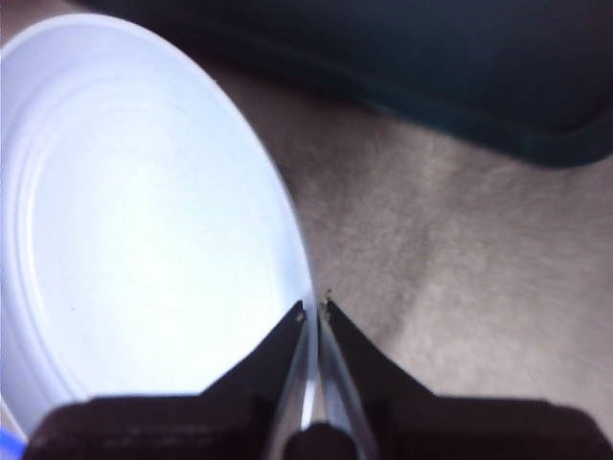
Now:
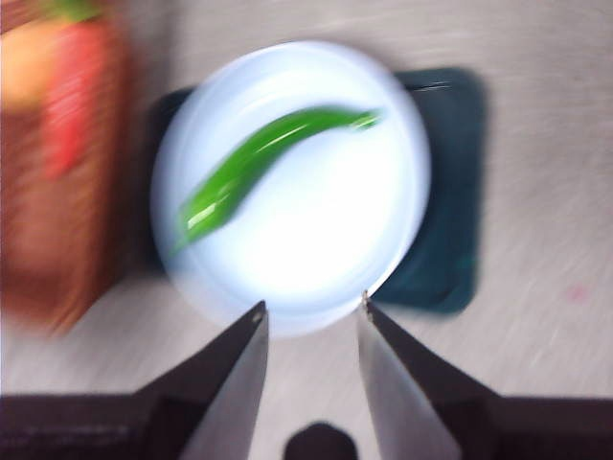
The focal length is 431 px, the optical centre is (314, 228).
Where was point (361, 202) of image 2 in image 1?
out of view
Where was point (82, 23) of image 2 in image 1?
out of view
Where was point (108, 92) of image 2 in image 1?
out of view
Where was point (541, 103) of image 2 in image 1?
out of view
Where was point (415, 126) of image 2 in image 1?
out of view
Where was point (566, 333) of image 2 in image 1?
out of view
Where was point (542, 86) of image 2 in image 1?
out of view
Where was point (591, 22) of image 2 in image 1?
out of view
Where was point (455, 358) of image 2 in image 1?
[546, 232]
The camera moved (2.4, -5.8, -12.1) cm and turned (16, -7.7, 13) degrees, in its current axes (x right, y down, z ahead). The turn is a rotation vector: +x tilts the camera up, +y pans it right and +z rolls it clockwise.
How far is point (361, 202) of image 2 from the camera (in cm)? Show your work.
Match in image 1: out of view, so can't triangulate
Depth ≈ 29.4 cm
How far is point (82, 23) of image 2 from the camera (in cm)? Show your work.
Match in image 1: out of view, so can't triangulate
Depth ≈ 33.8 cm
